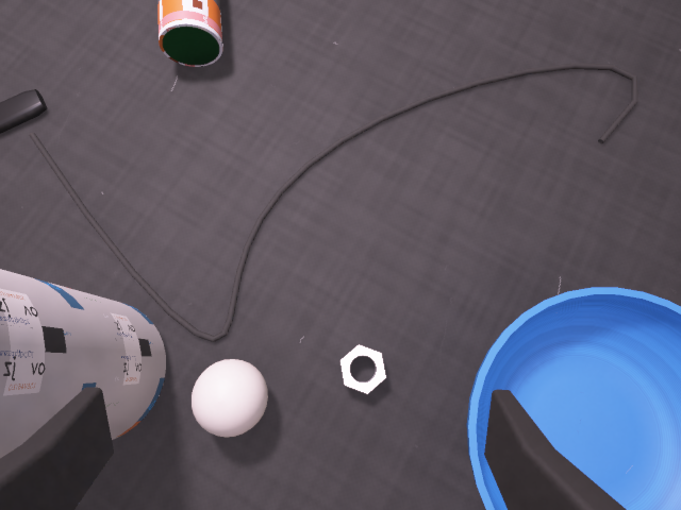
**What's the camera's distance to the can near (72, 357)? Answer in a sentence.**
The camera sees the can near (72, 357) at a depth of 13.9 centimetres.

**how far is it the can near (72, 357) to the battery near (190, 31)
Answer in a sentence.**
The Euclidean distance from the can near (72, 357) to the battery near (190, 31) measures 17.3 centimetres.

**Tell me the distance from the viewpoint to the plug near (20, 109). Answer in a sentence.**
The plug near (20, 109) sits 24.2 centimetres from the camera.

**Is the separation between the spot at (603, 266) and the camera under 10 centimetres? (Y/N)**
N.

